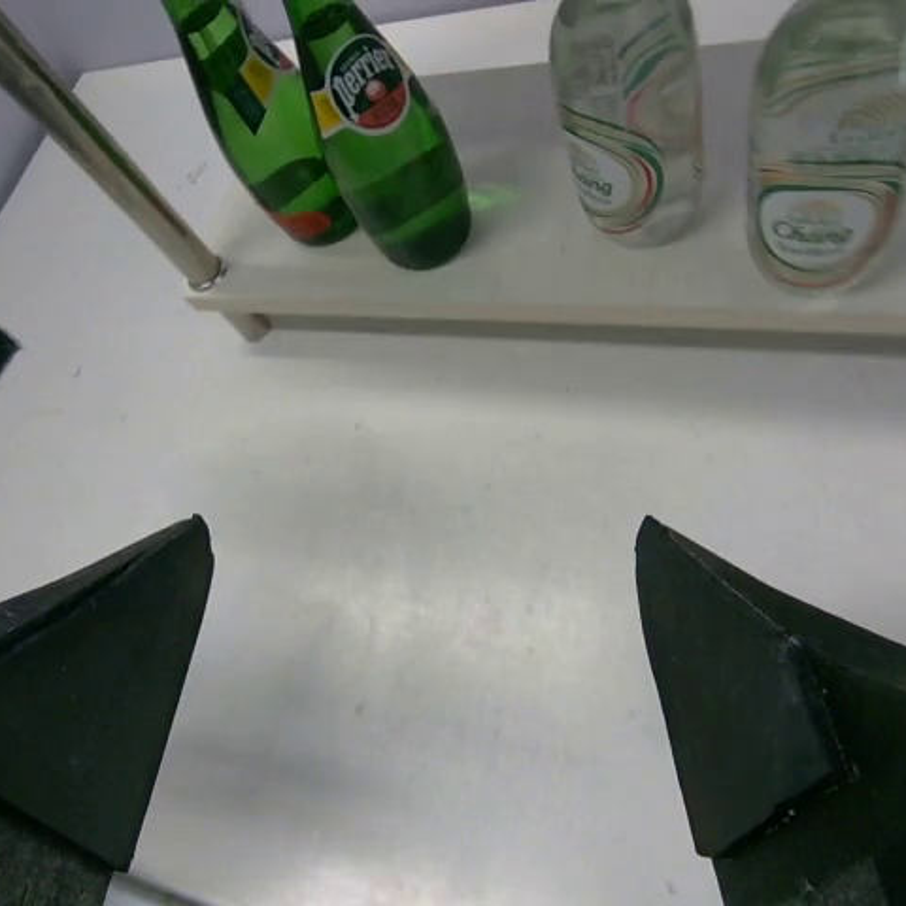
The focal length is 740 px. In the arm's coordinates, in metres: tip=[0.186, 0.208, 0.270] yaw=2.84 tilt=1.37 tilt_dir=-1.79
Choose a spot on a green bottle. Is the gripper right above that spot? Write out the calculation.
Green bottle: at (248, 85)
Going straight down, the gripper lands at: (623, 714)
Gap right in the image ≈ -0.136 m
Gap up in the image ≈ 0.297 m
Image right, in the arm's axes = (cos(yaw), sin(yaw)) = (cos(2.84), sin(2.84)) = (-0.955, 0.297)
Image up, in the arm's axes = (-sin(yaw), cos(yaw)) = (-0.297, -0.955)
Move = gap right × image right + gap up × image up = -0.136 × (-0.955, 0.297) + 0.297 × (-0.297, -0.955) = (0.042, -0.324) m
New position = tip + move = (0.186, 0.208) + (0.042, -0.324) = (0.228, -0.116) m
Length of the move = √(0.042² + (-0.324)²) = 0.327 m
Lined up (within 0.02 m)? 0.327 ≥ 0.02, so no
